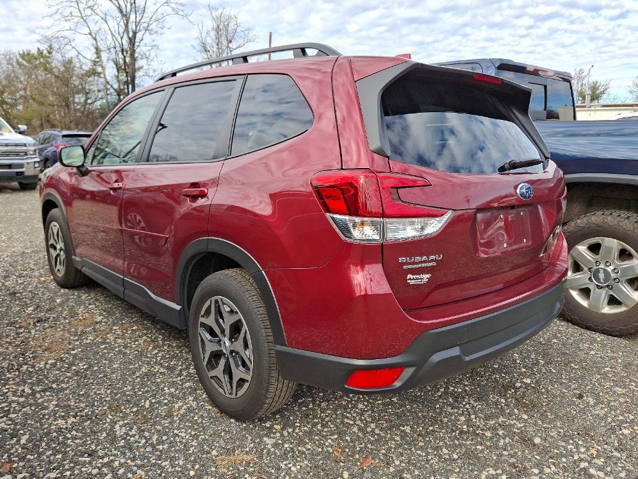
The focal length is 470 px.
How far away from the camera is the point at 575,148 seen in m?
3.66

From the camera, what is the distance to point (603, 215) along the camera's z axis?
354 cm

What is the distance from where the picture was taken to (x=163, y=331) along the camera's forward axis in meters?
3.60

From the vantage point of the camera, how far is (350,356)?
1.87 meters

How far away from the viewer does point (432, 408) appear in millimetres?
2619

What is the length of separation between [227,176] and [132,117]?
1626 millimetres

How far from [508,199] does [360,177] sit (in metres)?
0.79

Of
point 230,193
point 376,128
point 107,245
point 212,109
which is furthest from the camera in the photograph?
point 107,245

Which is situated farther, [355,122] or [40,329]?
[40,329]

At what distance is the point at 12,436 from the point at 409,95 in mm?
2491

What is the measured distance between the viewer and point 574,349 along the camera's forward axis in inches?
133

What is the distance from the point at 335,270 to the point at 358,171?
398 millimetres

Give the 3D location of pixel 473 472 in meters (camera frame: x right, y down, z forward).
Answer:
(0.70, 1.05, 2.12)

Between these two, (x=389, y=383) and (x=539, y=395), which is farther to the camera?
(x=539, y=395)

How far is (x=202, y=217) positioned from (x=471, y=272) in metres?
1.34

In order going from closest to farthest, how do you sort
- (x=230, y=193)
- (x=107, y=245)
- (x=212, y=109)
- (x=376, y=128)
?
(x=376, y=128) → (x=230, y=193) → (x=212, y=109) → (x=107, y=245)

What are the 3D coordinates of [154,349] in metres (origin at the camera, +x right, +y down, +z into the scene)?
(-1.16, 0.77, 3.29)

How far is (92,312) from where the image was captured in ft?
12.9

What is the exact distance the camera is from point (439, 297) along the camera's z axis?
1.94 m

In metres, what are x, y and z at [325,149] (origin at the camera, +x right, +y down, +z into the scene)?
(0.03, -0.38, 1.94)

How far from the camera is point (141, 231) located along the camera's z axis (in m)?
2.98

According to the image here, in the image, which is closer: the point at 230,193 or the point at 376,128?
the point at 376,128

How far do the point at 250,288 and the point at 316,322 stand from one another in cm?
43
